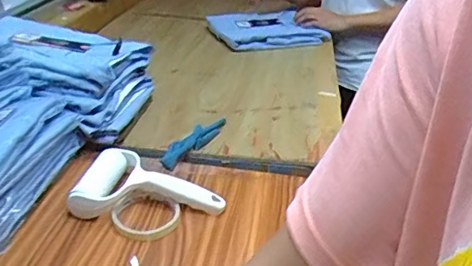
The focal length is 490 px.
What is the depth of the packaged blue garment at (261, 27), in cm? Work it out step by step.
Edge pixels: (216, 37), (326, 30)
True size ≈ 29.2 cm
Size in the image = √((326 − 216)² + (37 − 30)²) = 110 px
Depth = focal length × true size / size in the image = 490 × 29.2 / 110 = 130.1 cm
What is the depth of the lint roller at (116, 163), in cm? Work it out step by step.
Edge pixels: (66, 205), (225, 200)
True size ≈ 21.4 cm
Size in the image = √((225 − 66)² + (205 − 200)²) = 159 px
Depth = focal length × true size / size in the image = 490 × 21.4 / 159 = 65.9 cm
